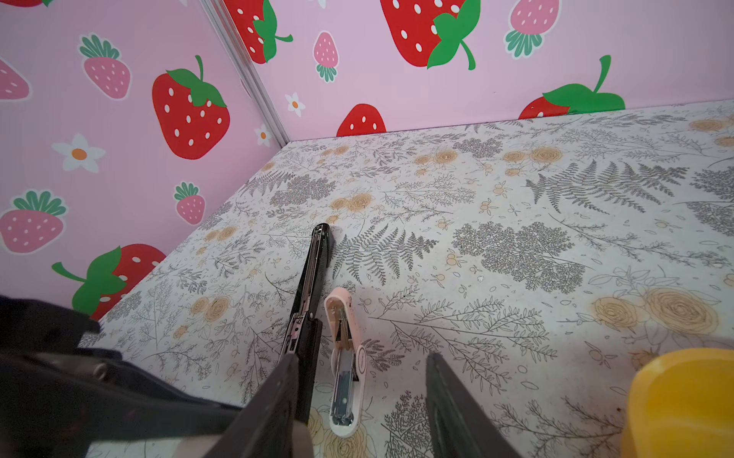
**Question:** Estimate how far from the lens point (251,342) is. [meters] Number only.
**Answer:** 0.314

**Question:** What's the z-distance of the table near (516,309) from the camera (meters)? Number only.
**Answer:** 0.245

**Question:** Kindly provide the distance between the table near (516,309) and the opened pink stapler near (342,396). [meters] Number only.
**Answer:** 0.178

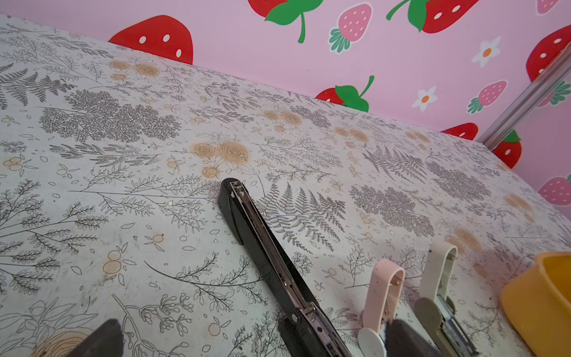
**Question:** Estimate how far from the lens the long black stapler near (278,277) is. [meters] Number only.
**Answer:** 0.226

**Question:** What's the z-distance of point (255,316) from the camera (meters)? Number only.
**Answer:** 0.224

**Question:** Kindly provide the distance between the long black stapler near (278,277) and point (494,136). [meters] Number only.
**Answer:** 0.882

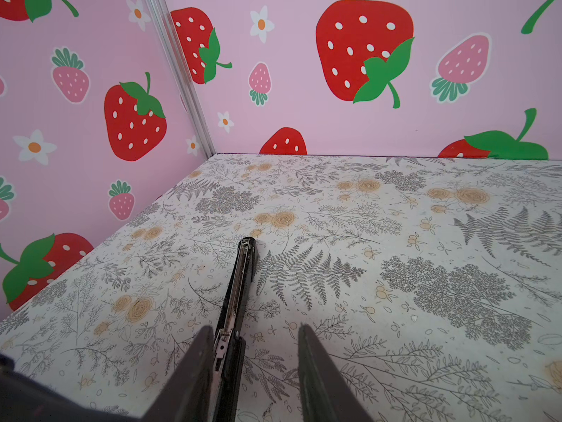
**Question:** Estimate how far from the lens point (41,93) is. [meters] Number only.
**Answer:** 0.411

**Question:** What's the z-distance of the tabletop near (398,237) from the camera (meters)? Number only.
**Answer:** 0.356

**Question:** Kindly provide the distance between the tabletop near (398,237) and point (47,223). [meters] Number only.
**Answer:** 0.662

